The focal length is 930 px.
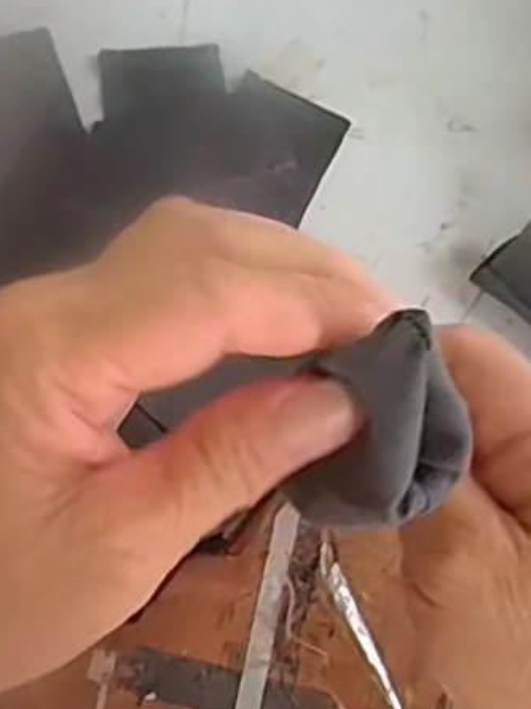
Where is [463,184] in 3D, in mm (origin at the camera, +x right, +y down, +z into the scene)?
(88, -78, 454)

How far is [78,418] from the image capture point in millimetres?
162

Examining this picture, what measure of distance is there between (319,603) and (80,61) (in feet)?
0.884

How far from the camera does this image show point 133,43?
0.448 meters

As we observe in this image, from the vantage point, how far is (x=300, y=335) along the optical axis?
0.166m

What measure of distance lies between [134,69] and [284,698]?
29.0 cm

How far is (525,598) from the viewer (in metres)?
0.216

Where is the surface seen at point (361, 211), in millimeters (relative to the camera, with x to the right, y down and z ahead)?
(41, -64, 440)

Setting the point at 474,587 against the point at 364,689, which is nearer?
the point at 474,587

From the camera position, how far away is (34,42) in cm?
43.8

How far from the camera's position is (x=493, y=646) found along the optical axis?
218mm

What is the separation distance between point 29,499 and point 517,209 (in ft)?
1.126

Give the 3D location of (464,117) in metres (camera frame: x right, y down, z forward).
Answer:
(0.090, -0.111, 0.465)

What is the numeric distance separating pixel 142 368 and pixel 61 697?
8.90 inches

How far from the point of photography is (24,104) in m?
0.420

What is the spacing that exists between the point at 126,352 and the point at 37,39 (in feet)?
1.075

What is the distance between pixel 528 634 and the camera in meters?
0.216

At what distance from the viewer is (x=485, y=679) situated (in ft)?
0.725

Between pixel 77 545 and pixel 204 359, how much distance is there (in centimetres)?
4.0
